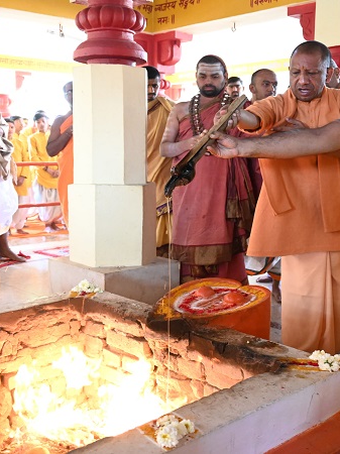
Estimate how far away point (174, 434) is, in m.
1.688
